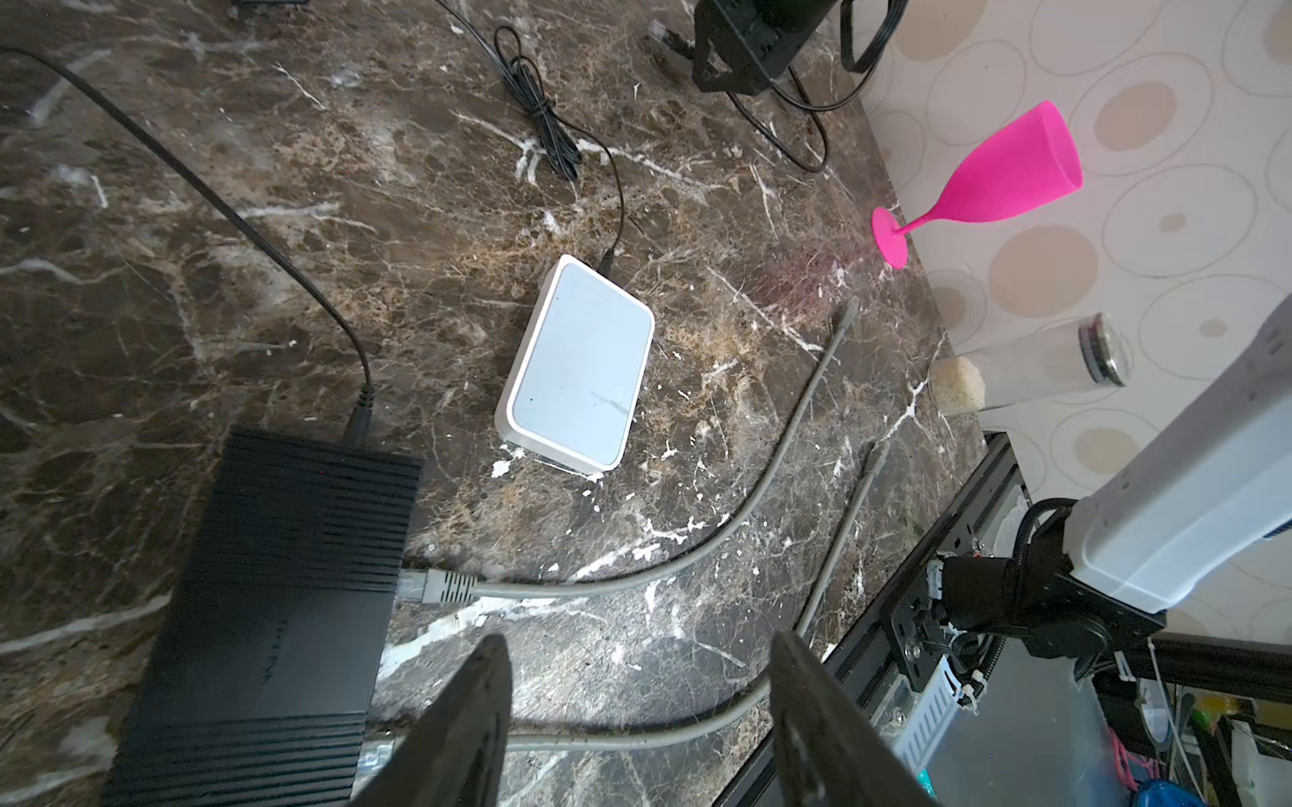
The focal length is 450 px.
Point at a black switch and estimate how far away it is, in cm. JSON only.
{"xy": [280, 594], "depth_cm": 16.0}
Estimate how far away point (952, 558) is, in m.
0.428
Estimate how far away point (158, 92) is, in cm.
19.1
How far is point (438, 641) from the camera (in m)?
0.206
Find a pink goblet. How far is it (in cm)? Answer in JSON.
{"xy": [1007, 167], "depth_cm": 42.5}
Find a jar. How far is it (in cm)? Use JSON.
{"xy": [1035, 364], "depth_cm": 45.8}
